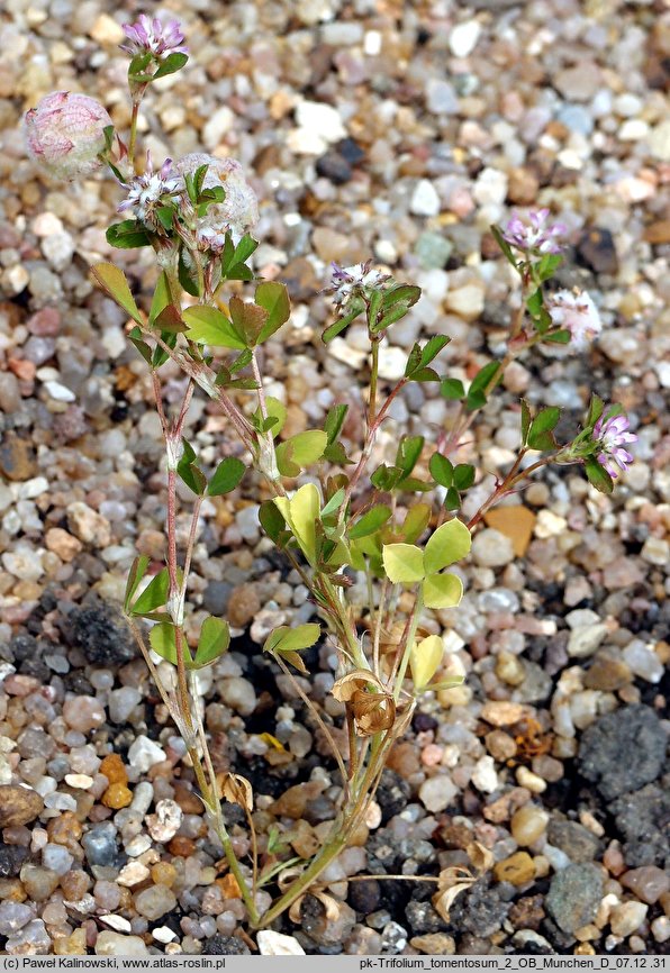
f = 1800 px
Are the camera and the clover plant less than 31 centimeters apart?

Yes.

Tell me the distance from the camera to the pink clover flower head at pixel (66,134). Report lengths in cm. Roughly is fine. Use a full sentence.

The depth of the pink clover flower head at pixel (66,134) is 22 centimeters.

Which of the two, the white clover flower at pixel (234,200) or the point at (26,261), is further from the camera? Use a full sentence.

Looking at the white clover flower at pixel (234,200) and the point at (26,261), the one further back is the point at (26,261).

